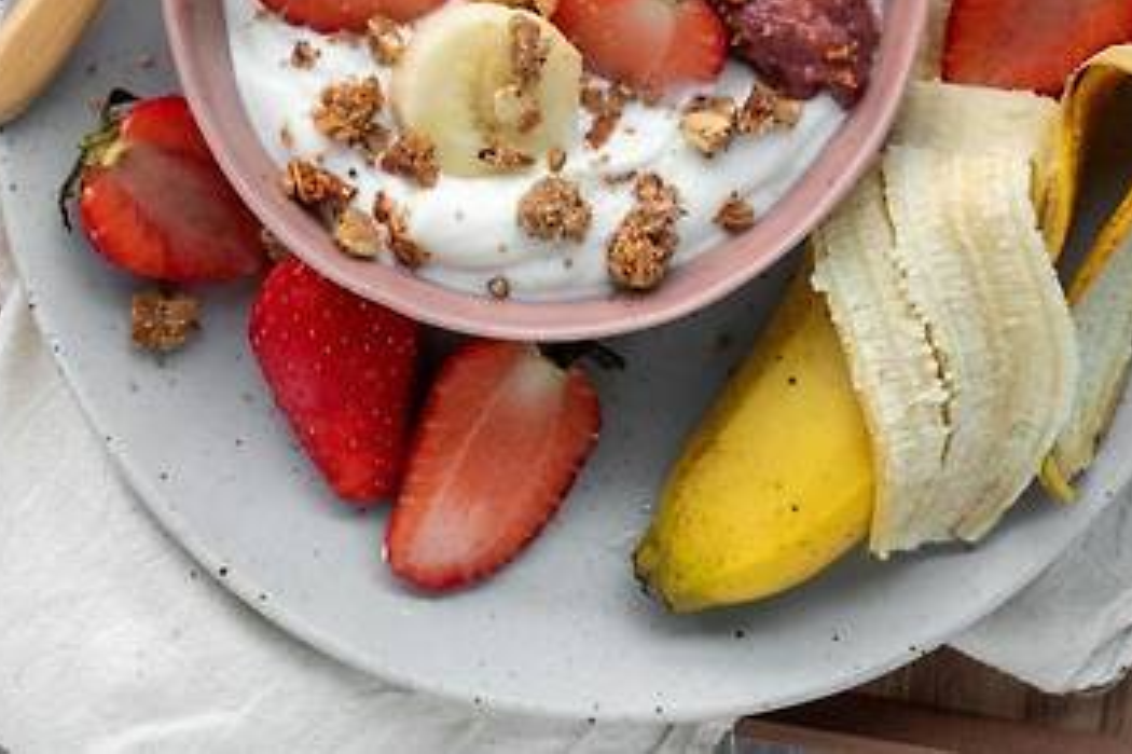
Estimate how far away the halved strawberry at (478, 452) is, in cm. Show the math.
Endpoints: (540, 347), (422, 593)
Physical size ≈ 5.5 cm
Apparent size = √((540 − 422)² + (593 − 347)²) = 273 px
Focal length ≈ 2760 px
Depth = focal length × physical size ÷ apparent size = 2760 × 5.5 ÷ 273 = 55.6 cm
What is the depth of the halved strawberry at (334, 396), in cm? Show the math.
Endpoints: (283, 257), (375, 505)
Physical size ≈ 5.3 cm
Apparent size = √((375 − 283)² + (505 − 257)²) = 265 px
Depth = focal length × physical size ÷ apparent size = 2760 × 5.3 ÷ 265 = 55.2 cm
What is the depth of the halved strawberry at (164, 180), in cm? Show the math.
Endpoints: (64, 221), (257, 222)
Physical size ≈ 3.8 cm
Apparent size = √((257 − 64)² + (222 − 221)²) = 193 px
Depth = focal length × physical size ÷ apparent size = 2760 × 3.8 ÷ 193 = 54.3 cm
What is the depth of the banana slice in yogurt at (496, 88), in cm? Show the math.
Endpoints: (387, 88), (580, 88)
Physical size ≈ 3.6 cm
Apparent size = 580 − 387 = 193 px
Depth = focal length × physical size ÷ apparent size = 2760 × 3.6 ÷ 193 = 51.5 cm
